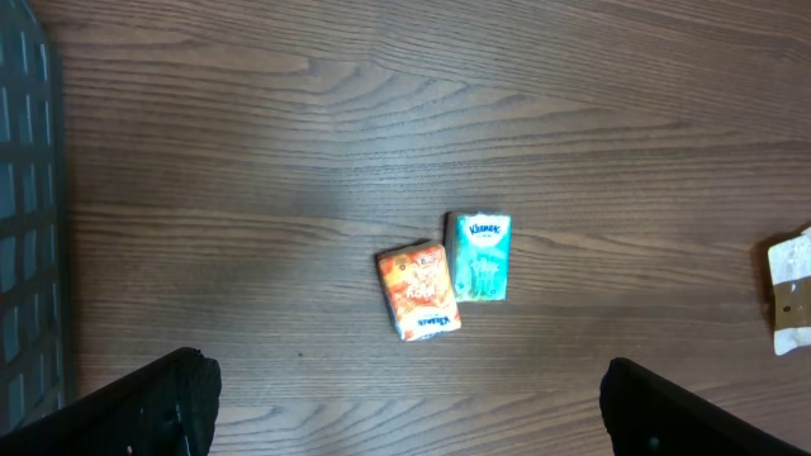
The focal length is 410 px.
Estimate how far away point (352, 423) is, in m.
0.365
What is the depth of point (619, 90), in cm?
38.2
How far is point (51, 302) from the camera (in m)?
0.254
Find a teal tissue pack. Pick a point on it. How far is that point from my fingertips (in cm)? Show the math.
Where the fingertips would meet: pixel (403, 374), depth ≈ 9.5 cm
Teal tissue pack: pixel (479, 232), depth ≈ 33.6 cm
Ahead = object depth - fingertip depth = 33.6 - 9.5 = 24.1 cm
Right of the fingertips ≈ 5.9 cm
Down from the fingertips ≈ -3.1 cm
Straight-line distance = sqrt(ahead^2 + right^2 + down^2) = sqrt(24.1^2 + 5.9^2 + (-3.1)^2) = 25.0 cm
